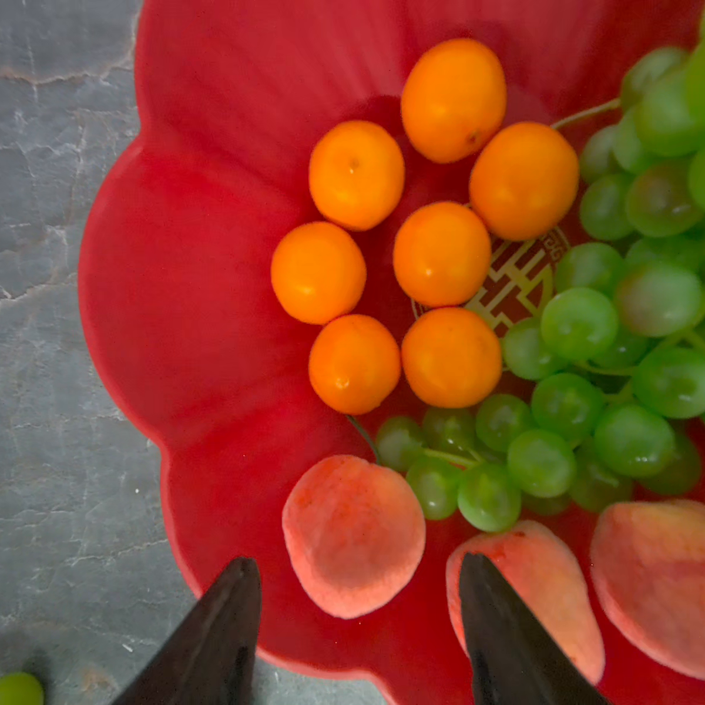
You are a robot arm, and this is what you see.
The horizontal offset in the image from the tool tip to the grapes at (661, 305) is 0.077m right.
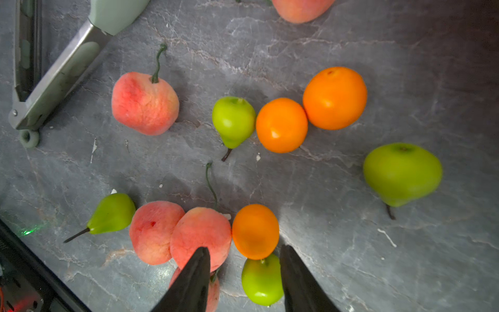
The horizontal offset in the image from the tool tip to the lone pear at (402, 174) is 0.082m right.
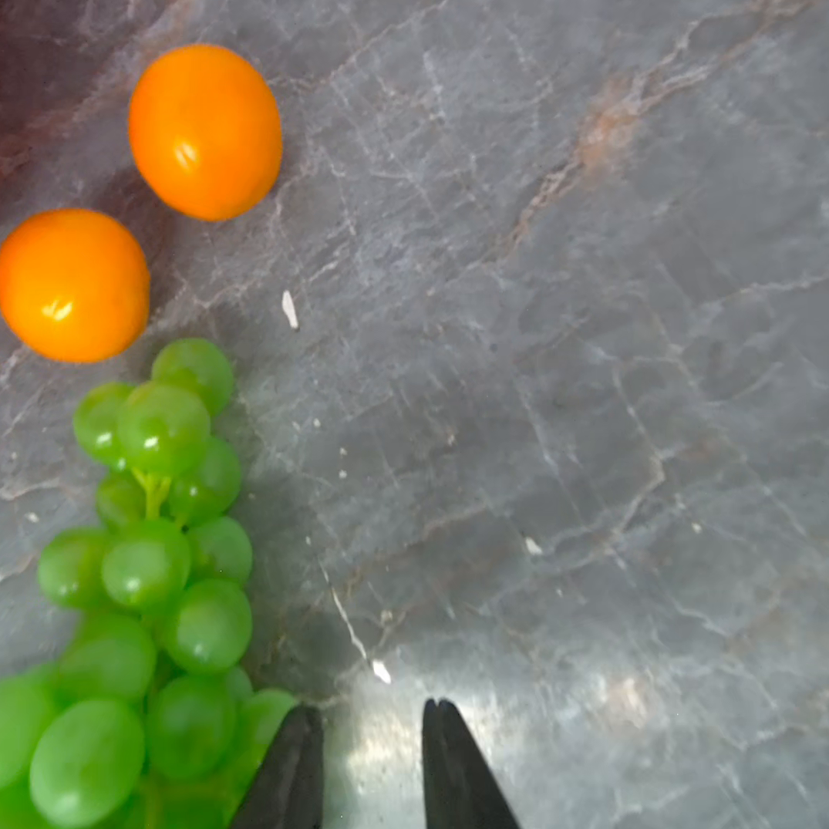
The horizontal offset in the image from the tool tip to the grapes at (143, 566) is 0.045m left.
